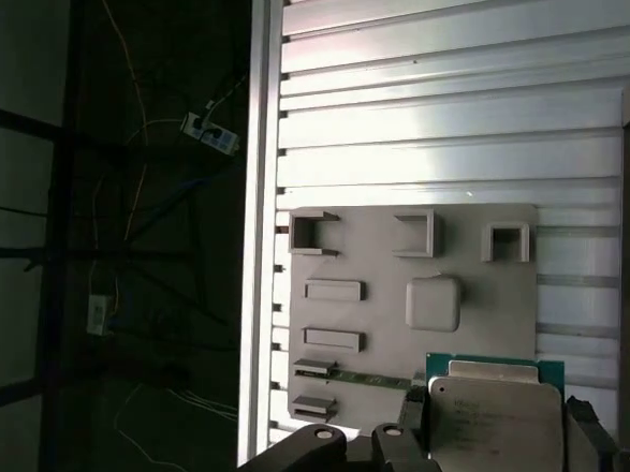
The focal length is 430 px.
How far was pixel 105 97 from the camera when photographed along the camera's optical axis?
1.64 metres

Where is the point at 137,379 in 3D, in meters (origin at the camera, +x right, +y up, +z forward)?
(-0.636, -0.515, 1.503)

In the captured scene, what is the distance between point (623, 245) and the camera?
292 millimetres

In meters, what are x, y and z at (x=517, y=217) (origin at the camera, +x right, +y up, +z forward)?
(0.154, 0.014, 0.323)

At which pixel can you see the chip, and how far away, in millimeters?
(495, 425), 150 millimeters

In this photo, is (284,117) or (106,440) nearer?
(284,117)

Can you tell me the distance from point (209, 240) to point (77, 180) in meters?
0.70

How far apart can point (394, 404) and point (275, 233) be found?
181 mm

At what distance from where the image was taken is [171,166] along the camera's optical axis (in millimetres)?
1488

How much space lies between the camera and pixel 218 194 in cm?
139.2

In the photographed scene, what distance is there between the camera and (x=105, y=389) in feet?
5.12

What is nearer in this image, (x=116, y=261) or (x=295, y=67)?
(x=295, y=67)

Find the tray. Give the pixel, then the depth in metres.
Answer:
(384, 264), 0.350 metres

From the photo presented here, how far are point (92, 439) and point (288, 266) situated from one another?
163.2 centimetres

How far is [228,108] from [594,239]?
1.26 metres

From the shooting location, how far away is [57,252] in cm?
154.1

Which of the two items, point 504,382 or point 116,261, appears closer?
point 504,382

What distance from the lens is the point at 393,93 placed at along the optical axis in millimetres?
366

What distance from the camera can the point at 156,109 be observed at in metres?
1.53
